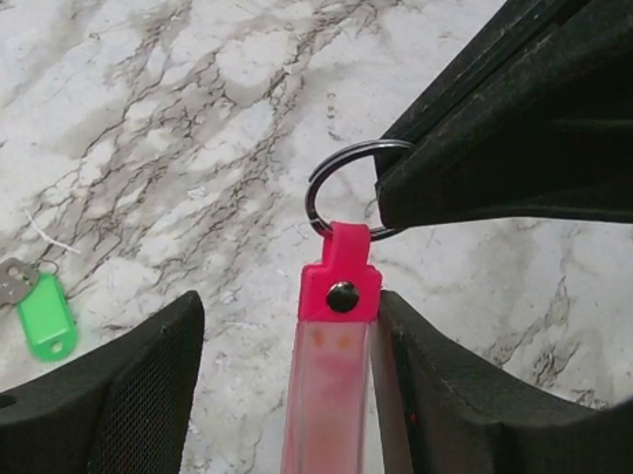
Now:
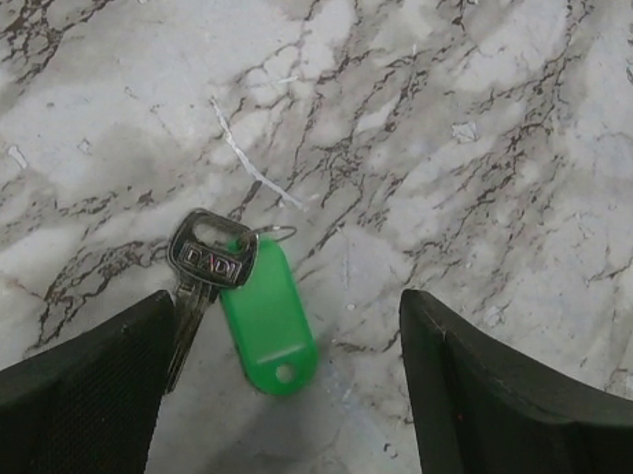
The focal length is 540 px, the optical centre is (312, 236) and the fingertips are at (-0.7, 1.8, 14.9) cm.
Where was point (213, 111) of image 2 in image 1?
[24, 213]
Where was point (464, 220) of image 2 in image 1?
[199, 242]
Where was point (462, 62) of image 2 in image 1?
[192, 156]
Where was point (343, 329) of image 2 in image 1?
[110, 317]
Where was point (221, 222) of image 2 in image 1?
[24, 268]
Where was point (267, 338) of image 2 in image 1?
[44, 328]
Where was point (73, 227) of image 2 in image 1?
out of view
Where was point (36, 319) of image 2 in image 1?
out of view
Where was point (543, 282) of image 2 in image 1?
[269, 270]
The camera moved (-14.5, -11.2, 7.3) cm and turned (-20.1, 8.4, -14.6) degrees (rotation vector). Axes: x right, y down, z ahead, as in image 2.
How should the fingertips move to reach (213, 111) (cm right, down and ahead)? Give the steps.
Match in image 1: (24, 213)
Lens distortion: small
With the camera's turn undone = (24, 213) rotated by (20.1, -8.4, 14.6) degrees = (-83, -104)
Parallax in x = -83 - 213 = -296 px
Pixels from centre = -83 - 312 = -395 px
Depth = (focal length * move right - pixels from centre * move ahead) / parallax = (540 * (-14.5) - (-395) * 7.3) / (-296) = (-7830 - (-2883.5)) / (-296) = -4946.5 / (-296) = 16.7 cm
Right of the camera = (x - centre x) * depth / focal length = (213 - 312) * 16.7 / 540 = -3.1 cm
Down from the camera = (y - centre y) * depth / focal length = (111 - 236) * 16.7 / 540 = -3.9 cm
Offset = (right, down, depth) - fingertips = (-3.1, -3.9, 16.7) - (-0.7, 1.8, 14.9) = (-2.4, -5.7, 1.8) cm
Is that point where the fingertips would close? no
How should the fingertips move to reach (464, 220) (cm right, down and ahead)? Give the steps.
Match in image 1: (199, 242)
Lens distortion: small
With the camera's turn undone = (199, 242) rotated by (20.1, -8.4, 14.6) degrees = (130, -2)
Parallax in x = 130 - 464 = -334 px
Pixels from centre = 130 - 312 = -182 px
Depth = (focal length * move right - pixels from centre * move ahead) / parallax = (540 * (-14.5) - (-182) * 7.3) / (-334) = (-7830 - (-1328.6)) / (-334) = -6501.4 / (-334) = 19.5 cm
Right of the camera = (x - centre x) * depth / focal length = (464 - 312) * 19.5 / 540 = 5.5 cm
Down from the camera = (y - centre y) * depth / focal length = (220 - 236) * 19.5 / 540 = -0.6 cm
Offset = (right, down, depth) - fingertips = (5.5, -0.6, 19.5) - (-0.7, 1.8, 14.9) = (6.2, -2.4, 4.6) cm
Is that point where the fingertips would close? no
